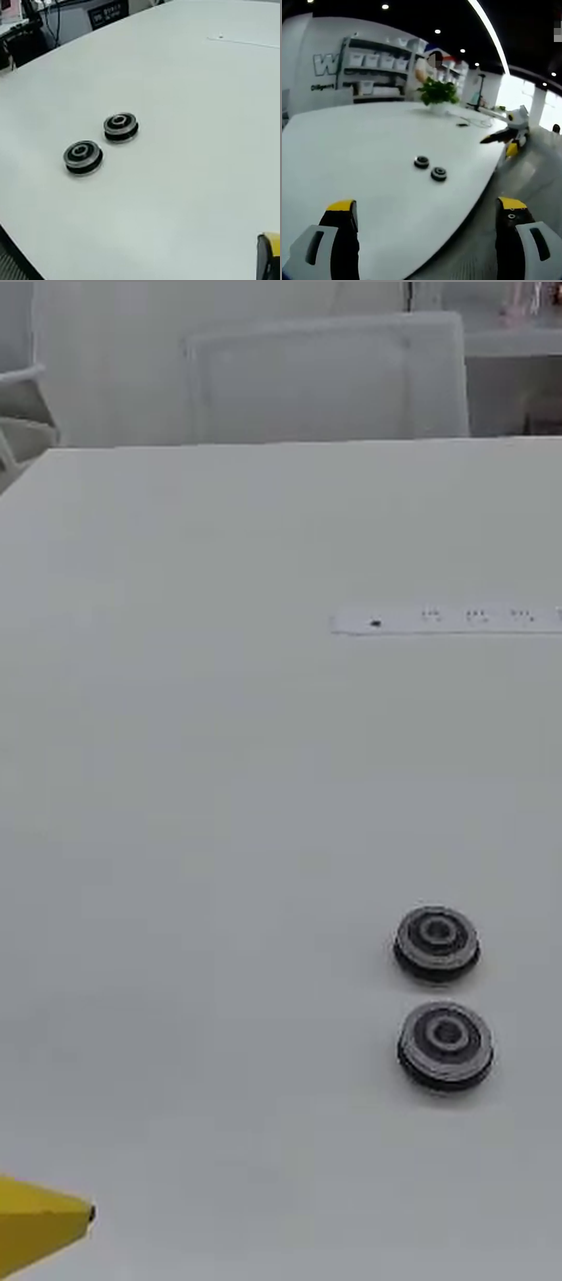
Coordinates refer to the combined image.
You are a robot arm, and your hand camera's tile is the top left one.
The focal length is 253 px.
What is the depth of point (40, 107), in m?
0.444
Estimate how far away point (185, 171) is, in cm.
24.3
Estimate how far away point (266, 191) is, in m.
0.191
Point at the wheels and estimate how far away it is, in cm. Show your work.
Pixel: (84, 156)
Endpoints: (65, 166), (100, 148)
Apparent span = √((100 − 65)² + (166 − 148)²) = 39 px
Real span ≈ 4.3 cm
Distance = focal length × real span ÷ apparent span = 253 × 4.3 ÷ 39 = 27.9 cm
